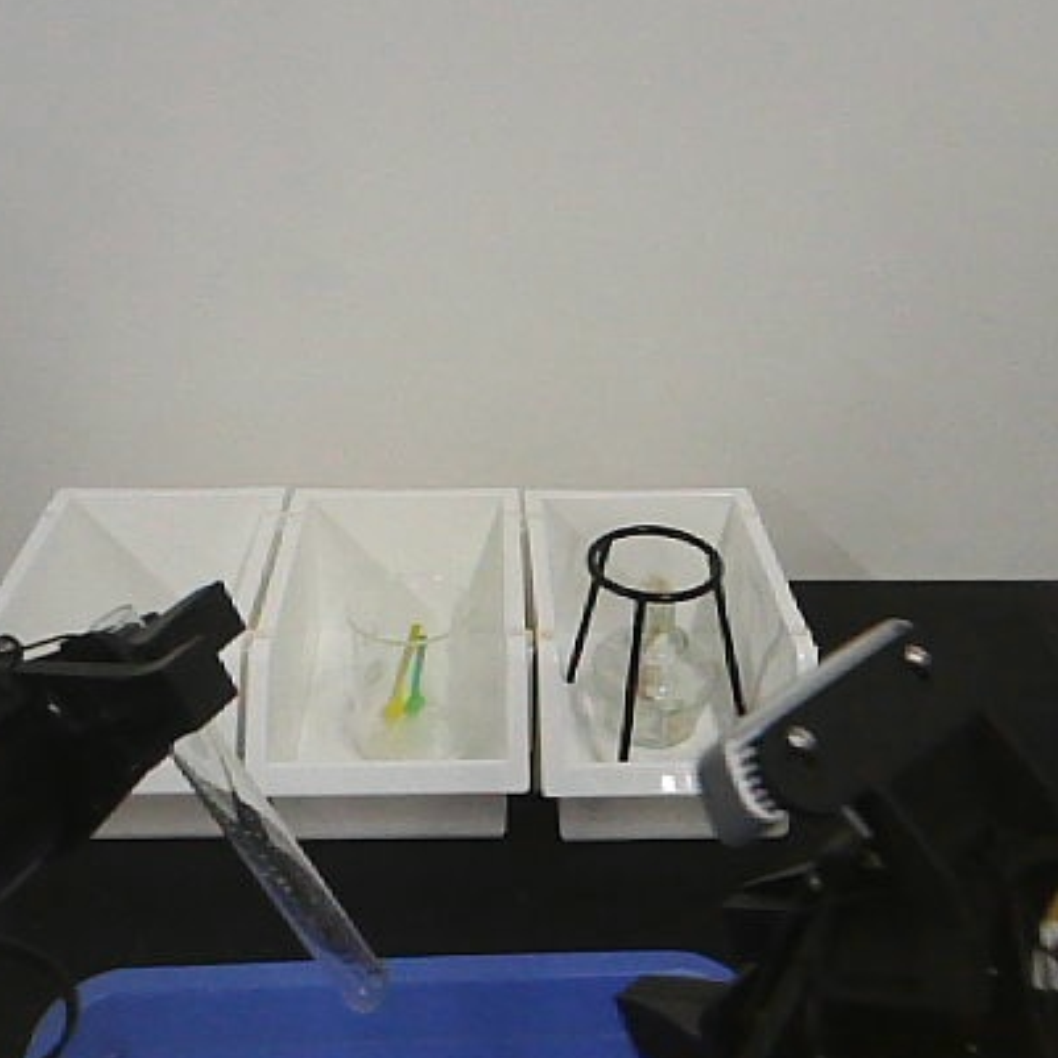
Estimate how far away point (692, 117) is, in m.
0.847
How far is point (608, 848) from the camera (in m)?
0.734
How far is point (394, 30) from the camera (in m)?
0.822
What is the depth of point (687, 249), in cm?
87.9
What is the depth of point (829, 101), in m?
0.845
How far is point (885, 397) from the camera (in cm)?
92.8
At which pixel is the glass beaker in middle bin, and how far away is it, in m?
(383, 626), 0.902 m
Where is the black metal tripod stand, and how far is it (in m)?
(597, 555), 0.887 m
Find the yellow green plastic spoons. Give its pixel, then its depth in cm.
(407, 697), 82.2 cm
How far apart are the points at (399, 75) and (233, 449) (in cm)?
29.3
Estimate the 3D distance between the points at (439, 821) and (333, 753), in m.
0.109
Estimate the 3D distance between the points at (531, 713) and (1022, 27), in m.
0.534
